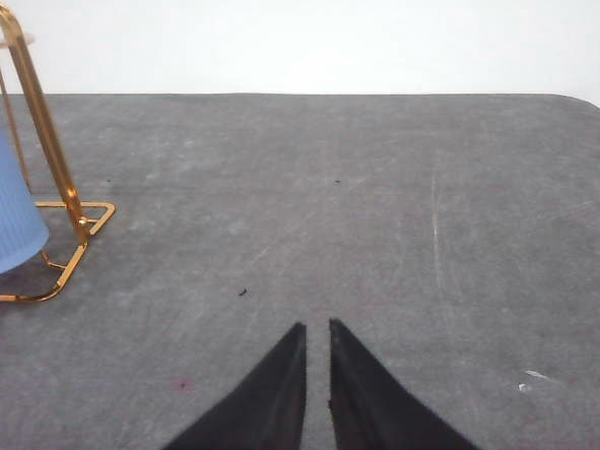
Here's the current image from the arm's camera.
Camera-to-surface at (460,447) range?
About 69 millimetres from the camera.
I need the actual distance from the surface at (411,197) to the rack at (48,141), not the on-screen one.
They're about 292 millimetres apart.
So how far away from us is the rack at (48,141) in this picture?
The camera is 312 millimetres from the rack at (48,141).
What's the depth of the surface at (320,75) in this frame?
Maybe 678 millimetres.
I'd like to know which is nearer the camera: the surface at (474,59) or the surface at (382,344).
The surface at (382,344), it seems.
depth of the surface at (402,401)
Roughly 82 millimetres from the viewpoint.
